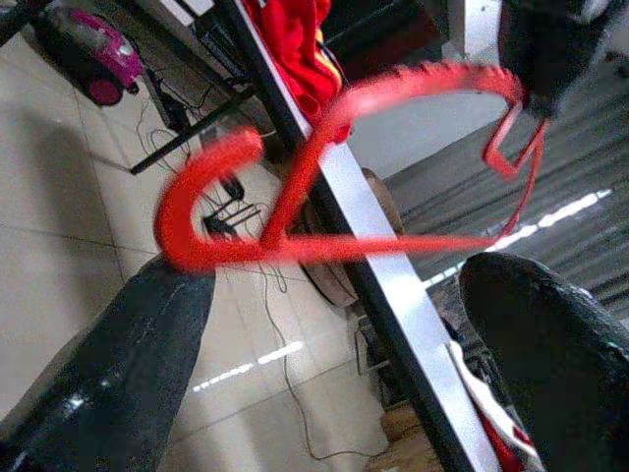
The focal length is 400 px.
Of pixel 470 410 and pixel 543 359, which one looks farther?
pixel 470 410

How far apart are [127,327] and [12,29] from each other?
88.1cm

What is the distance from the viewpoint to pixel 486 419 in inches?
28.72

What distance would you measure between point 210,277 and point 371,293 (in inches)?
16.47

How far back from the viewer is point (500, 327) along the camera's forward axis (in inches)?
3.30

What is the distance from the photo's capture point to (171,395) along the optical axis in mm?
72

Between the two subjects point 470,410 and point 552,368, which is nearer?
point 552,368

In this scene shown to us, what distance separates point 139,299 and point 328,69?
0.68 metres

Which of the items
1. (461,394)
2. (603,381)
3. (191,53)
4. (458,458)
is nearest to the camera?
(603,381)

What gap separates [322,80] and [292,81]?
0.06 metres

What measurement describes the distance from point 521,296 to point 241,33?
623 mm

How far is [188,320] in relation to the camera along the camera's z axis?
2.92 inches

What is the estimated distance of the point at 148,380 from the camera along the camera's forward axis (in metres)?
0.06

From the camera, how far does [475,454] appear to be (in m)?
0.47

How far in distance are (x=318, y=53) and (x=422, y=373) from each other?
53.0 cm

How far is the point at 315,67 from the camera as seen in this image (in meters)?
0.66

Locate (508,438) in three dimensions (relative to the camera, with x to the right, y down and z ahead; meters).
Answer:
(0.338, 0.363, 0.691)

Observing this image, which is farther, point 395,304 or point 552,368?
point 395,304

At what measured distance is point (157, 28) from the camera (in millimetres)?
894

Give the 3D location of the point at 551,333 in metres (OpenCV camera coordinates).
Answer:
(0.042, 0.018, 0.069)

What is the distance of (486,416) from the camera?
28.84 inches

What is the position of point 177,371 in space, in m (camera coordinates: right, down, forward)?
(-0.025, 0.025, 0.072)

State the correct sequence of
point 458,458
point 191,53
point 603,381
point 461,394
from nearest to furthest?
1. point 603,381
2. point 458,458
3. point 461,394
4. point 191,53
